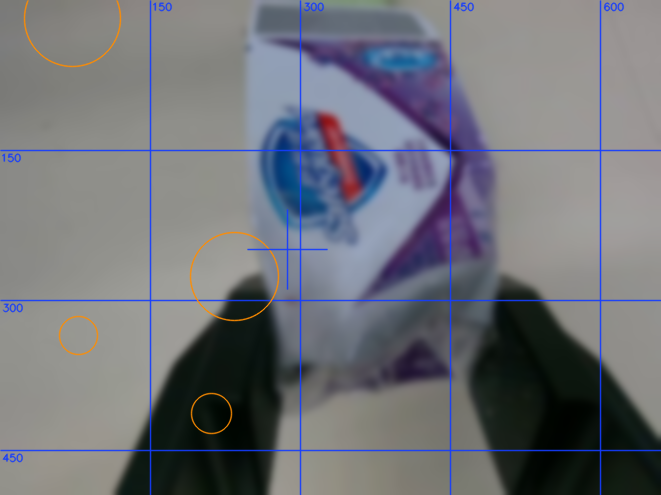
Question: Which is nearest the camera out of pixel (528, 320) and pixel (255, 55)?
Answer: Pixel (528, 320)

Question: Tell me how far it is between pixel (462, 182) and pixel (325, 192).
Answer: 2.8 cm

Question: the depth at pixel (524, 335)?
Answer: 6.6 cm

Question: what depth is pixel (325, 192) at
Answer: 8.0 cm

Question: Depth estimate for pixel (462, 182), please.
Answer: 8.2 cm

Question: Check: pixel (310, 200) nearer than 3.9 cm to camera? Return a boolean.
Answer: False

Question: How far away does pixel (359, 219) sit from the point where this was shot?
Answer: 7.7 cm

